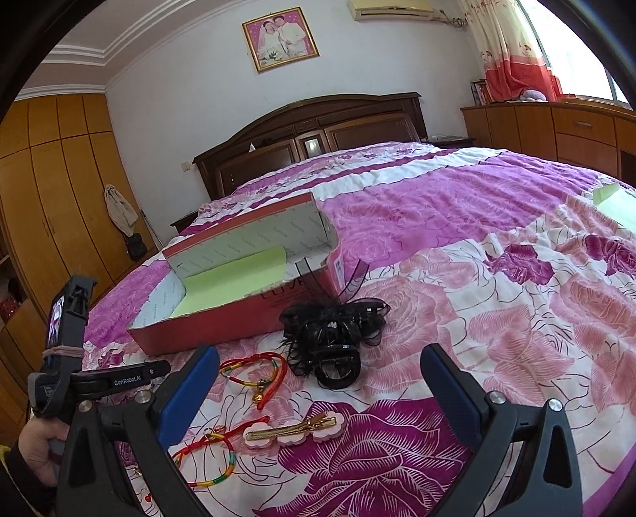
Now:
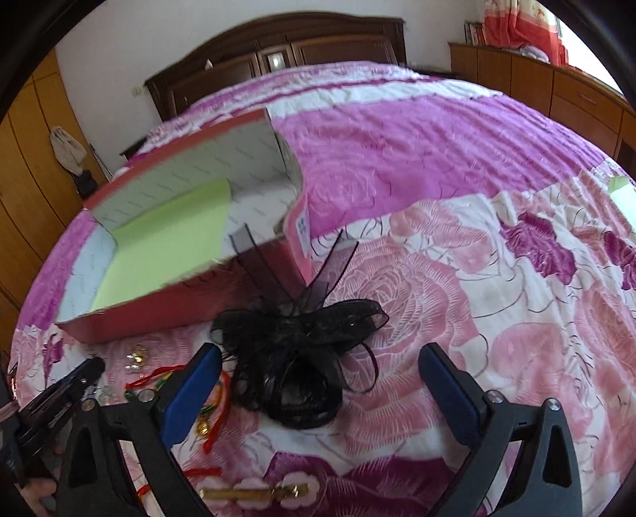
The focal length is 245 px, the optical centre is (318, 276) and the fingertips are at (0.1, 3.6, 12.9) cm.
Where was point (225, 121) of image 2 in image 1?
[274, 203]
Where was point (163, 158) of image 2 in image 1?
[234, 225]
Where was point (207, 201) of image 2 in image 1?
[267, 262]
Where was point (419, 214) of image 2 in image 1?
[419, 258]
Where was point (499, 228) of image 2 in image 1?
[484, 260]
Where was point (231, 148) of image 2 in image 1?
[287, 223]
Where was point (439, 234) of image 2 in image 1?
[433, 269]
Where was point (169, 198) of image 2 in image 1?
[236, 257]
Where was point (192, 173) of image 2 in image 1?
[257, 239]
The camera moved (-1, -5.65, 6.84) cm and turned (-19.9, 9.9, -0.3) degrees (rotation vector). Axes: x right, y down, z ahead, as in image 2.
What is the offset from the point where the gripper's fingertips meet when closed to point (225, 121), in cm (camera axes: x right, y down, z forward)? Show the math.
In image 1: (274, 203)
Lens distortion: too large to triangulate
Estimated depth ≈ 18.1 cm
Right of the camera ≈ -8.7 cm
Down from the camera ≈ -14.4 cm
From the fingertips = (right, down, depth) - fingertips = (-8.7, -14.4, 18.1) - (0.1, 3.6, 12.9) = (-8.8, -18.0, 5.2) cm
Between the fingers? no
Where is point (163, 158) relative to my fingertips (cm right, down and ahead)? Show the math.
In image 1: (234, 225)
Lens distortion: too large to triangulate
Estimated depth ≈ 19.5 cm
Right of the camera ≈ -16.2 cm
Down from the camera ≈ -12.3 cm
From the fingertips = (right, down, depth) - fingertips = (-16.2, -12.3, 19.5) - (0.1, 3.6, 12.9) = (-16.3, -15.9, 6.6) cm
Between the fingers? no
